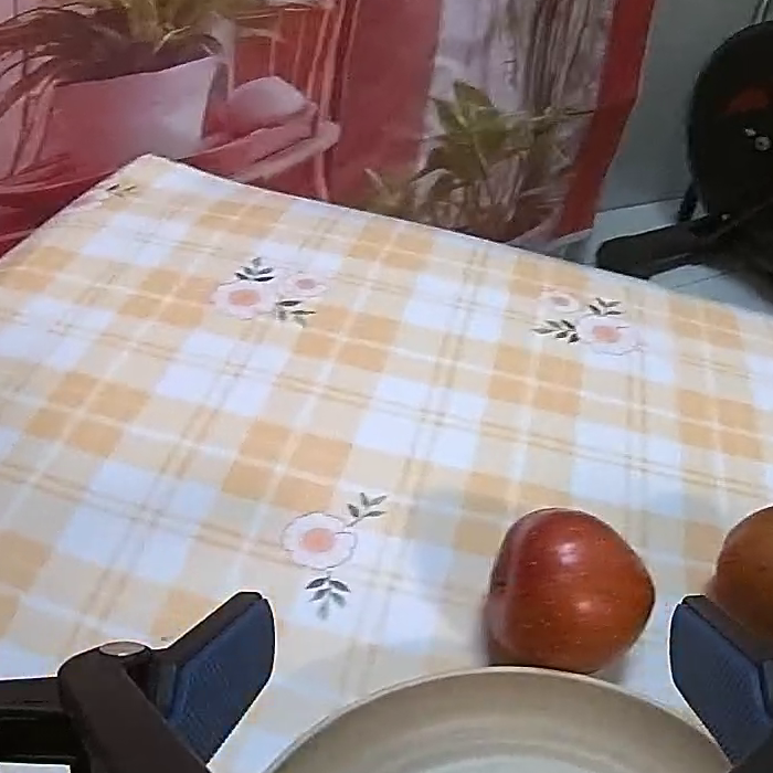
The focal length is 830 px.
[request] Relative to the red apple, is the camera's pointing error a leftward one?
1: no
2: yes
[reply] 2: yes
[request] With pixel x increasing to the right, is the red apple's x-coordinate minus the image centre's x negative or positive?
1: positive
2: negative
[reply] 1: positive
